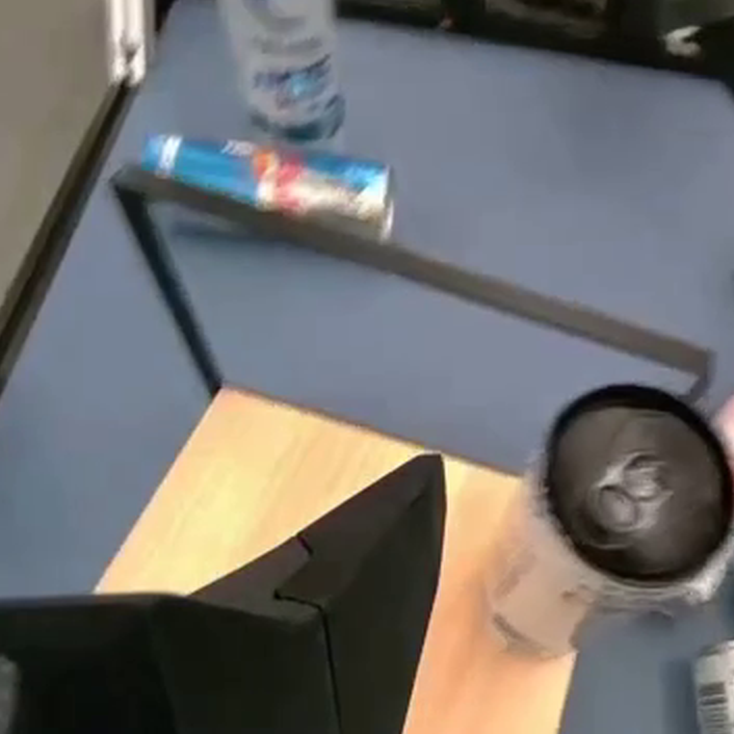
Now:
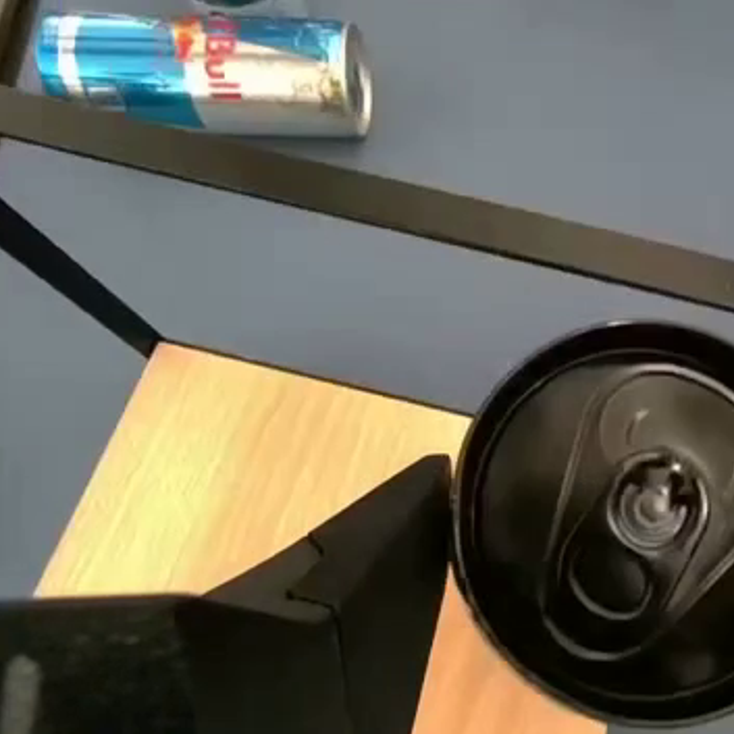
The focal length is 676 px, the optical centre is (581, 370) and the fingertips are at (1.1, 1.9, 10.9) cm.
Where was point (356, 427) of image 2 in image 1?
[380, 462]
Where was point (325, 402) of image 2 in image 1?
[356, 440]
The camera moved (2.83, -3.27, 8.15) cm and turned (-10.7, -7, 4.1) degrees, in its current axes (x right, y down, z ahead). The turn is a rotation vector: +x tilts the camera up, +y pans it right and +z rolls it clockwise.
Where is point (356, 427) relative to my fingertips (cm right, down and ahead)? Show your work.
Match in image 1: (380, 462)
Lens distortion: small
Without the rotation = (380, 462) rotated by (10.7, 7, -4.1) degrees = (471, 345)
Shift in x = 471 − 356 = 115 px
Pixels from centre = 471 − 581 = -110 px
Depth = (focal length × move right − pixels from centre × move ahead) ÷ shift = (676 × 2.83 − (-110) × 8.15) ÷ 115 = (1913.08 − (-896.5)) ÷ 115 = 2809.58 ÷ 115 = 24.4 cm
Right of the camera = (x − centre x) × depth ÷ focal length = (356 − 581) × 24.4 ÷ 676 = -8.1 cm
Down from the camera = (y − centre y) × depth ÷ focal length = (427 − 370) × 24.4 ÷ 676 = 2.1 cm
From the fingertips = (right, down, depth) − fingertips = (-8.1, 2.1, 24.4) − (1.1, 1.9, 10.9) = (-9.2, 0.2, 13.5) cm
Between the fingers? no
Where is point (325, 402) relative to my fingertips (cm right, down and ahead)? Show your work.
Match in image 1: (356, 440)
Lens distortion: small
Without the rotation = (356, 440) rotated by (10.7, 7, -4.1) degrees = (446, 326)
Shift in x = 446 − 325 = 121 px
Pixels from centre = 446 − 581 = -135 px
Depth = (focal length × move right − pixels from centre × move ahead) ÷ shift = (676 × 2.83 − (-135) × 8.15) ÷ 121 = (1913.08 − (-1100.25)) ÷ 121 = 3013.33 ÷ 121 = 24.9 cm
Right of the camera = (x − centre x) × depth ÷ focal length = (325 − 581) × 24.9 ÷ 676 = -9.4 cm
Down from the camera = (y − centre y) × depth ÷ focal length = (402 − 370) × 24.9 ÷ 676 = 1.2 cm
From the fingertips = (right, down, depth) − fingertips = (-9.4, 1.2, 24.9) − (1.1, 1.9, 10.9) = (-10.5, -0.7, 14.0) cm
Between the fingers? no
